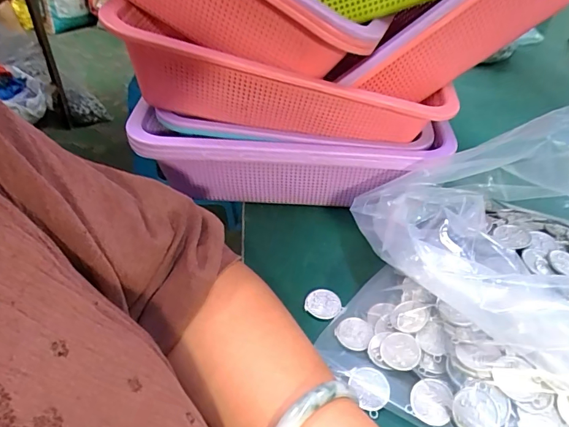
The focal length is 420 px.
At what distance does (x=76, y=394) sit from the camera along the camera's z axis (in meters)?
0.160

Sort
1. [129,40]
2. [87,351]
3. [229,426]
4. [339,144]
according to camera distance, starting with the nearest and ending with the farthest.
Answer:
[87,351], [229,426], [129,40], [339,144]

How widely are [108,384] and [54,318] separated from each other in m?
0.033

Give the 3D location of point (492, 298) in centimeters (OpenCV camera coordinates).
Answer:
(12.2, 5.0, 23.7)

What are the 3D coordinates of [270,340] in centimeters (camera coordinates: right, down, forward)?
(-0.8, 7.6, 25.4)

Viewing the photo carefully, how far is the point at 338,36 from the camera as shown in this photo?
273mm

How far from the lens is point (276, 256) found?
0.388 metres

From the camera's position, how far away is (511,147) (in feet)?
1.096

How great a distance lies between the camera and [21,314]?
6.26 inches

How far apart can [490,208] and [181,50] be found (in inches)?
12.49

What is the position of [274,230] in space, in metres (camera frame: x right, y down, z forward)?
(-0.009, 0.017, 0.419)

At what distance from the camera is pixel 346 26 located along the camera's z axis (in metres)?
0.267

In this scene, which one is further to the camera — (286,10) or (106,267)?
(286,10)

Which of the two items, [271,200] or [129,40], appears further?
[271,200]

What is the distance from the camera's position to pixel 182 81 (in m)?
0.344

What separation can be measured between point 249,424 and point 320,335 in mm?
106

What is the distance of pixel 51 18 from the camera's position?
7.801 ft

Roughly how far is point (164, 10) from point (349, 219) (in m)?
0.247

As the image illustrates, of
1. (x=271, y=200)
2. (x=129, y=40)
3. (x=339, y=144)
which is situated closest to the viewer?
(x=129, y=40)

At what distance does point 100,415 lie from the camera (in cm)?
16.1

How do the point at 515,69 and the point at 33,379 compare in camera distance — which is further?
the point at 515,69

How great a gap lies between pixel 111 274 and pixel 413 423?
0.213 meters

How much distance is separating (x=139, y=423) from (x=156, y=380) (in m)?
0.022
